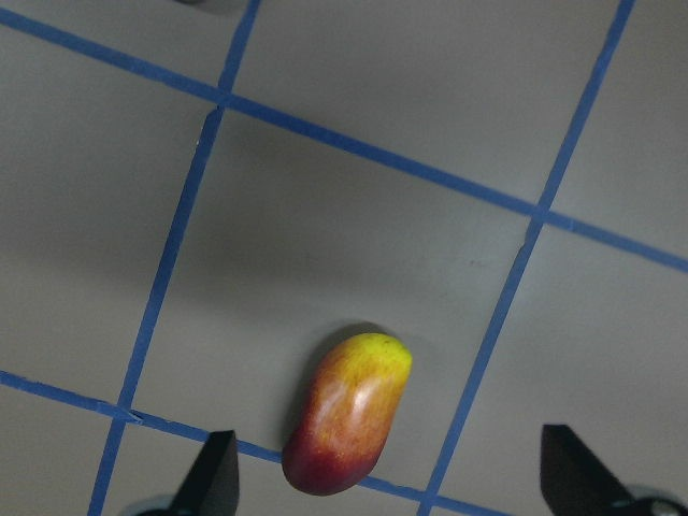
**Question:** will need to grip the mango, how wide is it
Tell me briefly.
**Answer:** Maybe 57 mm.

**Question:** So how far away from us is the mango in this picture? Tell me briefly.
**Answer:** 313 mm or so.

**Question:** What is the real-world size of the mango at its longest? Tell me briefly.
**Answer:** Roughly 113 mm.

